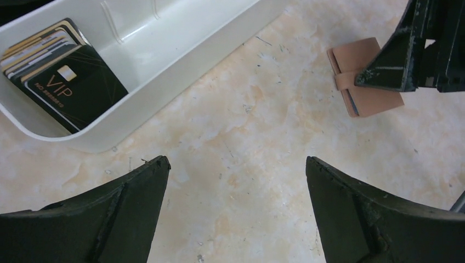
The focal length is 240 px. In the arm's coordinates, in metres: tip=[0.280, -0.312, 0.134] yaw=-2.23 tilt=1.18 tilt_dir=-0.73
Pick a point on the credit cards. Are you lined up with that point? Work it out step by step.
Credit cards: pixel (60, 82)
Spot straight below the gripper: (217, 180)
Error right in the image ~ -0.140 m
Error up in the image ~ 0.070 m
Image right, in the arm's axes = (cos(yaw), sin(yaw)) = (cos(-2.23), sin(-2.23)) = (-0.612, -0.790)
Image up, in the arm's axes = (-sin(yaw), cos(yaw)) = (0.790, -0.612)
Move = error right * image right + error up * image up = -0.140 * (-0.612, -0.790) + 0.070 * (0.790, -0.612) = (0.141, 0.068) m
Target = tip + move = (0.280, -0.312) + (0.141, 0.068) = (0.421, -0.244) m
Distance to move = sqrt(0.141**2 + 0.068**2) = 0.157 m
Lined up (within 0.02 m)? 0.157 >= 0.02, so no
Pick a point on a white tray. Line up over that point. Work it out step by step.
White tray: pixel (164, 33)
Spot straight below the gripper: (217, 180)
Error right in the image ~ -0.072 m
Error up in the image ~ 0.174 m
Image right, in the arm's axes = (cos(yaw), sin(yaw)) = (cos(-2.23), sin(-2.23)) = (-0.612, -0.790)
Image up, in the arm's axes = (-sin(yaw), cos(yaw)) = (0.790, -0.612)
Move = error right * image right + error up * image up = -0.072 * (-0.612, -0.790) + 0.174 * (0.790, -0.612) = (0.182, -0.050) m
Target = tip + move = (0.280, -0.312) + (0.182, -0.050) = (0.462, -0.362) m
Distance to move = sqrt(0.182**2 + (-0.050)**2) = 0.189 m
Lined up before moving (within 0.02 m)? 0.189 >= 0.02, so no
